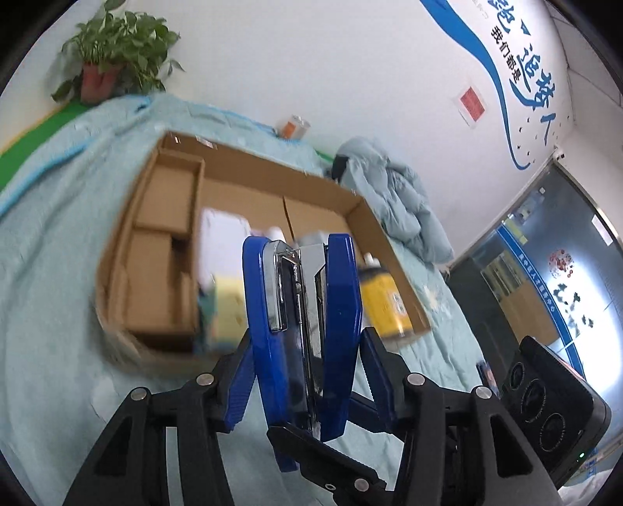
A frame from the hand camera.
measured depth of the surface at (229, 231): 27 cm
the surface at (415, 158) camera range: 116 cm
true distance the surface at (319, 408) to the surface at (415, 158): 139 cm
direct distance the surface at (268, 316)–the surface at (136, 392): 7 cm
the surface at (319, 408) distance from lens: 12 cm
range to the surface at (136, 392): 6 cm
